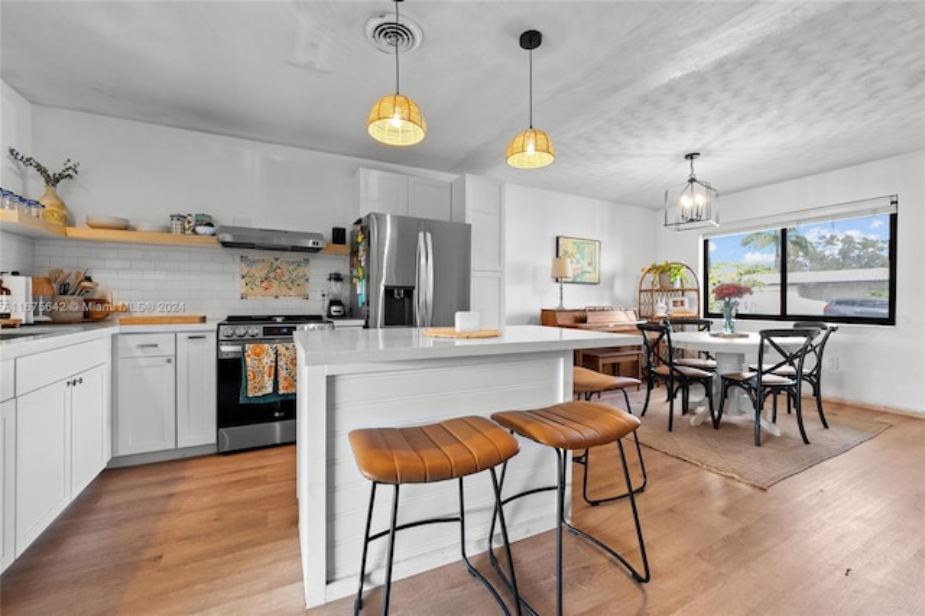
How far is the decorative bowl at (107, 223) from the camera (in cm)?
285.1
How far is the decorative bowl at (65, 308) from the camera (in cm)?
258.4
